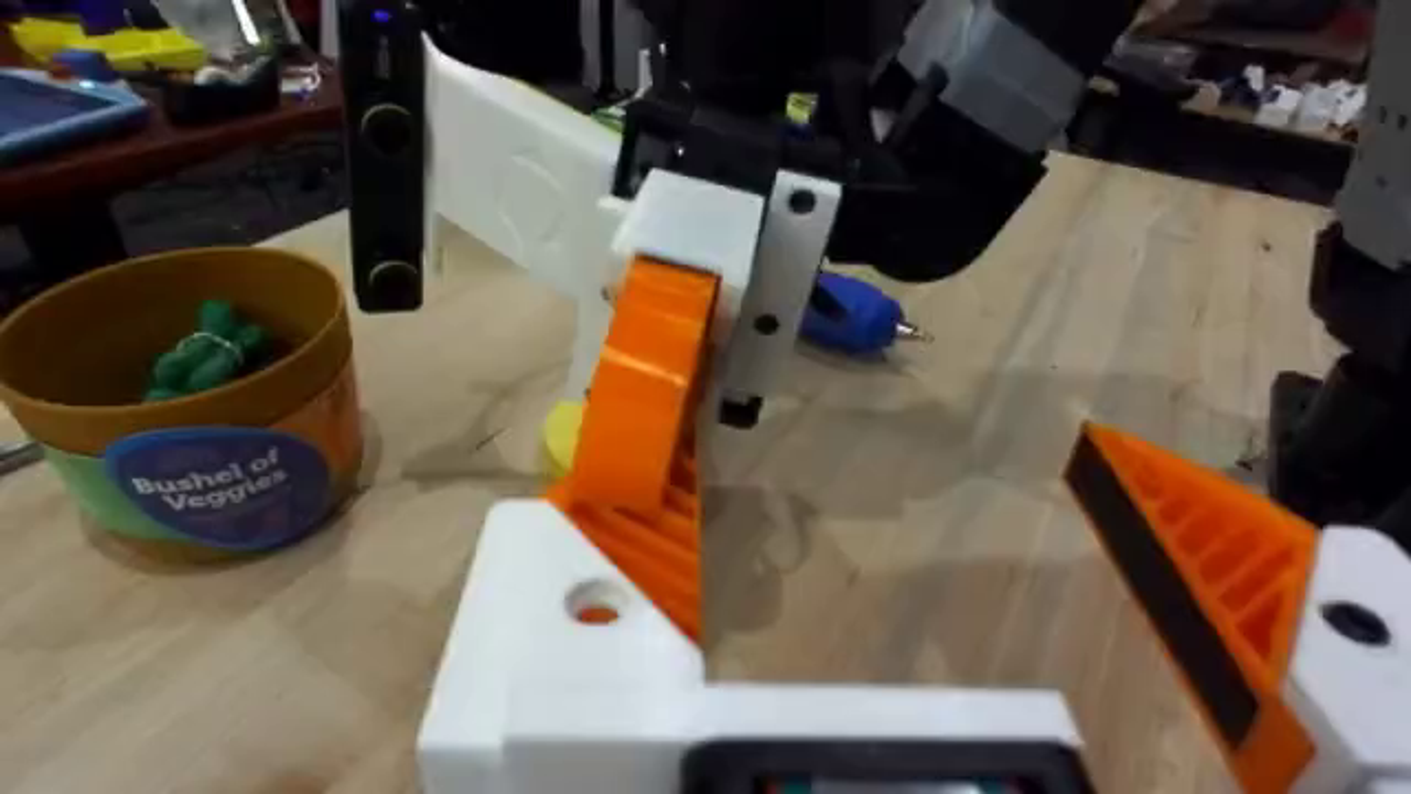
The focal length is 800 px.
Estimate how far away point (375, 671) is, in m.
0.326
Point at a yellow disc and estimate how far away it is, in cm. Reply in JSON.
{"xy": [556, 420], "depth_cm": 44.0}
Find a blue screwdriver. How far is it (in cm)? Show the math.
Position in the image: (854, 320)
Edge pixels: (859, 354), (880, 291)
Span in the image = sqrt((880 - 859)^2 + (354 - 291)^2) = 66 px
True span ≈ 4.2 cm
Depth = focal length * true span / span in the image = 800 * 4.2 / 66 = 50.9 cm
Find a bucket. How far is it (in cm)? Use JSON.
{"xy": [212, 470], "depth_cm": 32.6}
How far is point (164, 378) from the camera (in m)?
0.338
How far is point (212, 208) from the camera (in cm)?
282.9
